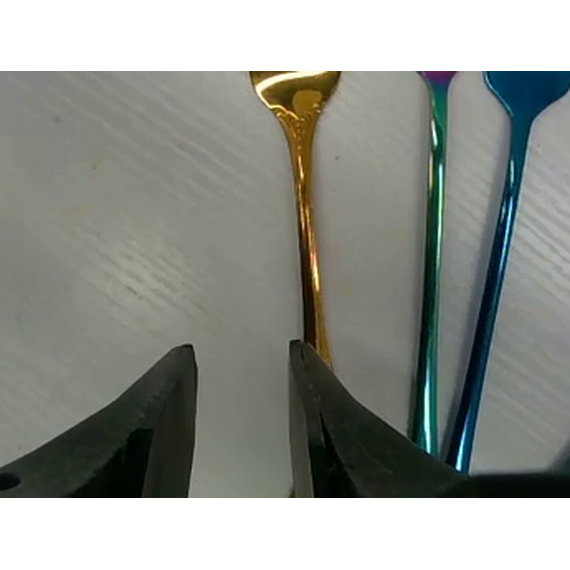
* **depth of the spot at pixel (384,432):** 94 mm
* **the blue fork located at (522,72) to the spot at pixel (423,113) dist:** 27 mm
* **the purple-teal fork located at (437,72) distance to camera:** 175 mm
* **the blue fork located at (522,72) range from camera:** 173 mm
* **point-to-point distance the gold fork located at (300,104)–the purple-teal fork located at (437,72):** 38 mm
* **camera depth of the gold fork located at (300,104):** 180 mm
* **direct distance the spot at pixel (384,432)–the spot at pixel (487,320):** 103 mm
